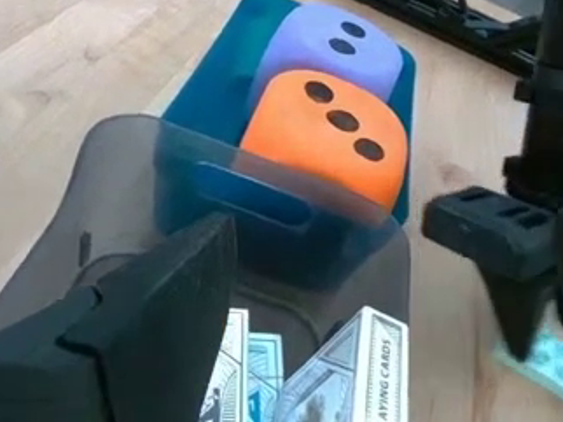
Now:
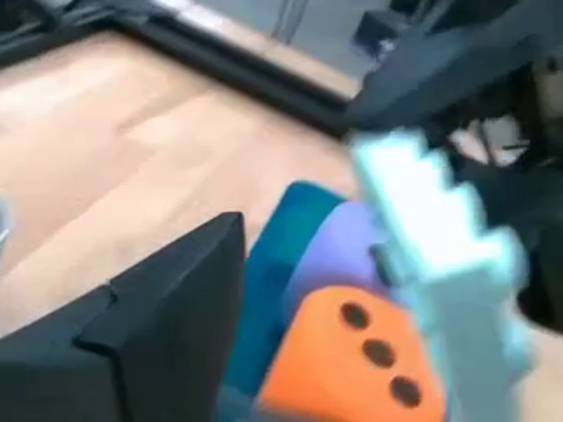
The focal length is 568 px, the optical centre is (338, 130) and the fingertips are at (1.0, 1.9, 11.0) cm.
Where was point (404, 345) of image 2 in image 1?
[365, 116]
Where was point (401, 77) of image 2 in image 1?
out of view
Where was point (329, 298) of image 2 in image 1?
[295, 78]
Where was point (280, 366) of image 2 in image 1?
[255, 128]
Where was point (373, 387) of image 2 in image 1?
[340, 145]
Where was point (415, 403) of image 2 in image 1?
[378, 158]
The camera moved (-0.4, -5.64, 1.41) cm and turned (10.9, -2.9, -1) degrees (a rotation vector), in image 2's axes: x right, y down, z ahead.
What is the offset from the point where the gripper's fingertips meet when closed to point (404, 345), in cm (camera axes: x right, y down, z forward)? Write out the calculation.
In image 1: (365, 116)
Lens distortion: small
Without the rotation = (365, 116) rotated by (-10.9, 2.9, 1) degrees = (394, 226)
Shift in y = 226 − 345 = -119 px
Pixels from centre = 226 − 130 = 96 px
Depth = (focal length × move down − pixels from centre × move ahead) / shift = (568 × (-5.64) − 96 × 1.41) / (-119) = (-3203.52 − 135.36) / (-119) = -3338.88 / (-119) = 28.1 cm
Right of the camera = (x − centre x) × depth / focal length = (404 − 338) × 28.1 / 568 = 3.3 cm
Down from the camera = (y − centre y) × depth / focal length = (345 − 130) × 28.1 / 568 = 10.6 cm
Offset = (right, down, depth) − fingertips = (3.3, 10.6, 28.1) − (1.0, 1.9, 11.0) = (2.3, 8.7, 17.1) cm
Between the fingers? no
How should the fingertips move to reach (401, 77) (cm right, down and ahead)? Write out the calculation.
In image 1: out of view, so can't triangulate
Depth by eye ≈ 12.9 cm
Right of the camera = (x − centre x) × depth / focal length = (401 − 338) × 12.9 / 568 = 1.4 cm
Down from the camera = (y − centre y) × depth / focal length = (77 − 130) × 12.9 / 568 = -1.2 cm
Offset = (right, down, depth) − fingertips = (1.4, -1.2, 12.9) − (1.0, 1.9, 11.0) = (0.4, -3.1, 1.9) cm
Between the fingers? no
